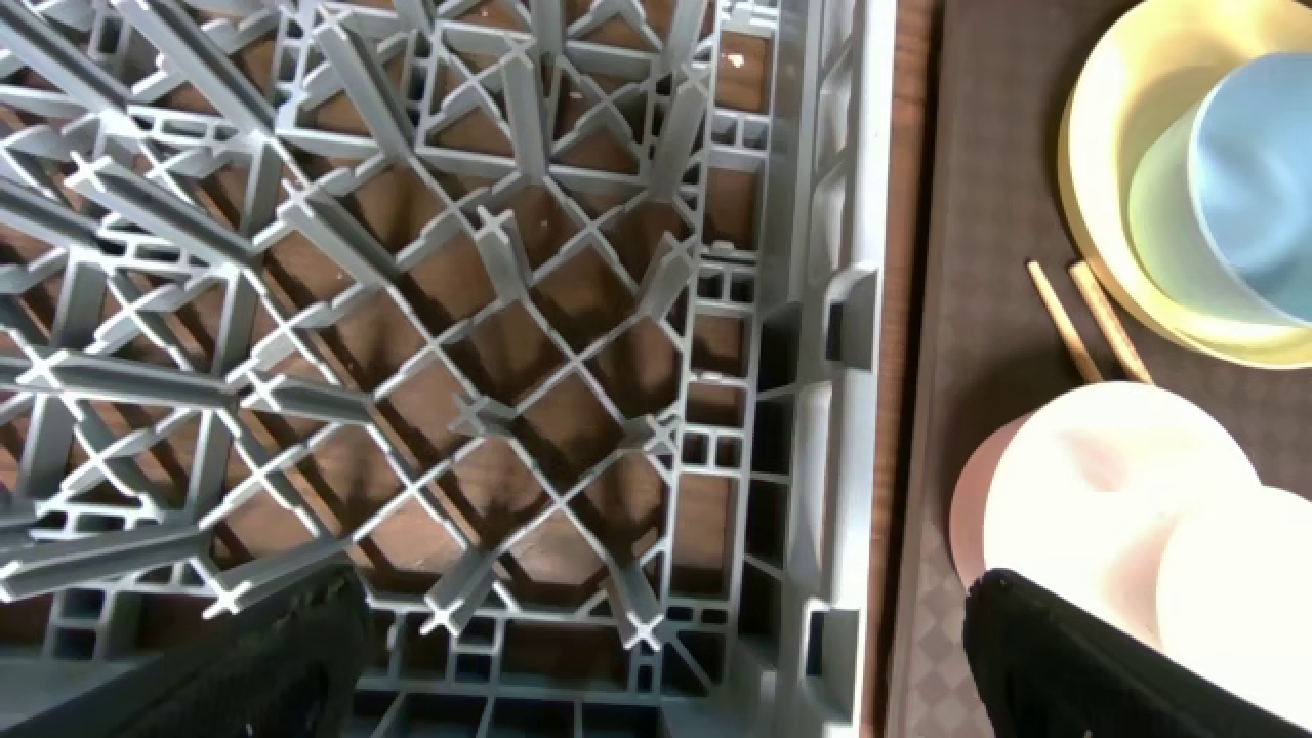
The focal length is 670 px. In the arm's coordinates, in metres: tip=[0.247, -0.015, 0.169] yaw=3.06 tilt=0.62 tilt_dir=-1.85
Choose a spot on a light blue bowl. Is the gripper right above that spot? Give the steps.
Light blue bowl: pixel (1222, 175)
Going straight down, the gripper lands at: (596, 518)
Offset right in the picture ≈ 0.288 m
Offset up in the picture ≈ 0.157 m
Picture right, in the arm's axes = (cos(yaw), sin(yaw)) = (cos(3.06), sin(3.06)) = (-0.997, 0.082)
Picture up, in the arm's axes = (-sin(yaw), cos(yaw)) = (-0.082, -0.997)
Move = offset right * picture right + offset up * picture up = 0.288 * (-0.997, 0.082) + 0.157 * (-0.082, -0.997) = (-0.300, -0.133) m
Target = tip + move = (0.247, -0.015) + (-0.300, -0.133) = (-0.053, -0.148) m
Distance to move = sqrt((-0.300)^2 + (-0.133)^2) = 0.328 m
Lined up (within 0.02 m)? 0.328 >= 0.02, so no
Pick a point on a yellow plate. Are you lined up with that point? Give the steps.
Yellow plate: pixel (1177, 42)
Going straight down, the gripper lands at: (596, 518)
Offset right in the picture ≈ 0.273 m
Offset up in the picture ≈ 0.224 m
Picture right, in the arm's axes = (cos(yaw), sin(yaw)) = (cos(3.06), sin(3.06)) = (-0.997, 0.082)
Picture up, in the arm's axes = (-sin(yaw), cos(yaw)) = (-0.082, -0.997)
Move = offset right * picture right + offset up * picture up = 0.273 * (-0.997, 0.082) + 0.224 * (-0.082, -0.997) = (-0.291, -0.201) m
Target = tip + move = (0.247, -0.015) + (-0.291, -0.201) = (-0.044, -0.216) m
Distance to move = sqrt((-0.291)^2 + (-0.201)^2) = 0.354 m
Lined up (within 0.02 m)? 0.354 >= 0.02, so no
